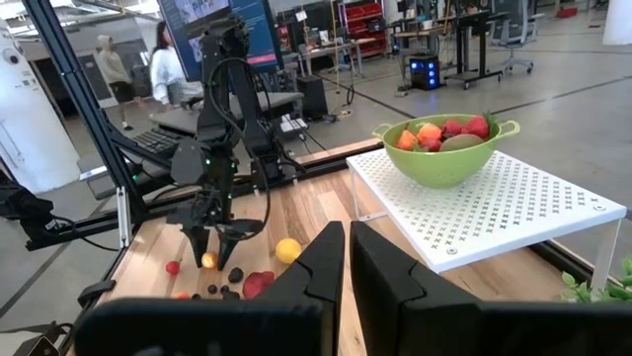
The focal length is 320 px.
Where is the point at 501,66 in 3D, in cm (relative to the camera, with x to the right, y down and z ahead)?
(251.1, -154.3, 437.4)

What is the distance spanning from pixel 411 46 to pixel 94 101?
5.070 meters

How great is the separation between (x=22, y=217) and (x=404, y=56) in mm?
4763

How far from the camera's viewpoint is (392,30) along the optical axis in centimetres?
515.5

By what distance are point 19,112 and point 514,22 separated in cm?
570.1

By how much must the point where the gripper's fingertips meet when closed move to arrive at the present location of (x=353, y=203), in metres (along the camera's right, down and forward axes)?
(0.069, 0.034, 0.616)

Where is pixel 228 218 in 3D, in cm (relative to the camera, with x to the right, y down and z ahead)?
(-16.1, 6.9, 58.3)

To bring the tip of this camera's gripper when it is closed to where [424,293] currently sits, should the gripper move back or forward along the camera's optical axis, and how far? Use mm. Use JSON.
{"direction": "back", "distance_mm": 48}

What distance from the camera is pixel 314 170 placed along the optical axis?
891 mm

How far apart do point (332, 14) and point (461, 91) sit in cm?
214.6

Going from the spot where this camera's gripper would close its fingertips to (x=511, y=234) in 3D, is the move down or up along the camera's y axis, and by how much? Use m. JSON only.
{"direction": "down", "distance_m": 0.039}

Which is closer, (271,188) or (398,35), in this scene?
(271,188)

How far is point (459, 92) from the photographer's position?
4009 mm

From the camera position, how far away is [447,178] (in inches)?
15.63

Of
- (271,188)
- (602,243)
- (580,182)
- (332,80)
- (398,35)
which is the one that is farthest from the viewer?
(332,80)

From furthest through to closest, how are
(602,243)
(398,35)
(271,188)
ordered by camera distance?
(398,35)
(271,188)
(602,243)

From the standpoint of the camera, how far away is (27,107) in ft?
11.118

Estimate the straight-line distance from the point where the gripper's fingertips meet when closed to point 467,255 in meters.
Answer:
0.261

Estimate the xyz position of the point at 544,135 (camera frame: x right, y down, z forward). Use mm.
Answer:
(1809, -348, 2546)

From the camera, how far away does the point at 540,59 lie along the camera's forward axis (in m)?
4.718

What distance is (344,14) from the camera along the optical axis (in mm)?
4841

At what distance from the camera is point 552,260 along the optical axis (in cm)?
46.4

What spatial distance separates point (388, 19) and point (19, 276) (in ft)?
17.474

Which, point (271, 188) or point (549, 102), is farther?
point (549, 102)

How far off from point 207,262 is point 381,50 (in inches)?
216.22

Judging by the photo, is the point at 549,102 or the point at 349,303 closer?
the point at 349,303

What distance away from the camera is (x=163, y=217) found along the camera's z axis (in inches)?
33.16
